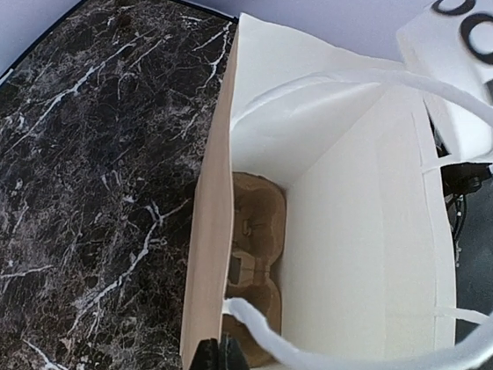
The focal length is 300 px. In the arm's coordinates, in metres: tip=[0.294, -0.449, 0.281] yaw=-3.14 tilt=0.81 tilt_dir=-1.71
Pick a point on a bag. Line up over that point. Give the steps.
Bag: at (341, 137)
Going straight down, the gripper lands at: (186, 319)
Gap right in the image ≈ 0.117 m
Gap up in the image ≈ 0.143 m
Image right, in the arm's axes = (cos(yaw), sin(yaw)) = (cos(-3.14), sin(-3.14)) = (-1.000, -0.002)
Image up, in the arm's axes = (-sin(yaw), cos(yaw)) = (0.002, -1.000)
Move = gap right × image right + gap up × image up = 0.117 × (-1.000, -0.002) + 0.143 × (0.002, -1.000) = (-0.117, -0.143) m
New position = tip + move = (0.294, -0.449) + (-0.117, -0.143) = (0.177, -0.592) m
Length of the move = √((-0.117)² + (-0.143)²) = 0.185 m
Lined up already (within 0.02 m)? 0.185 ≥ 0.02, so no
